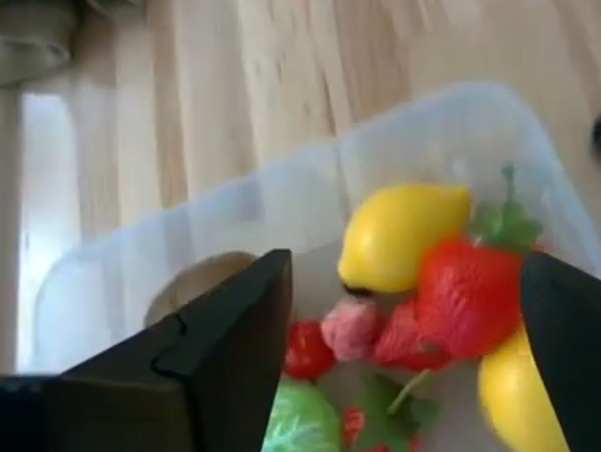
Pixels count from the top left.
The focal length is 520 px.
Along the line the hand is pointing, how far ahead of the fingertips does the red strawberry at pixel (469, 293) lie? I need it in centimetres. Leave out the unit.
6.4
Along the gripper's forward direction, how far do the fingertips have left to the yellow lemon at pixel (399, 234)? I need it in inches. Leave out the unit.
3.4
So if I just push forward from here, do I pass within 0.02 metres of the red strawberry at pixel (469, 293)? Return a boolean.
false
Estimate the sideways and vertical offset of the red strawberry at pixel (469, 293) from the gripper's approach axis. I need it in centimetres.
2.5 to the right / 4.3 down
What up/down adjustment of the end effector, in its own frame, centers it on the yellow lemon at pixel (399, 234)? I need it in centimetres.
3.0 down
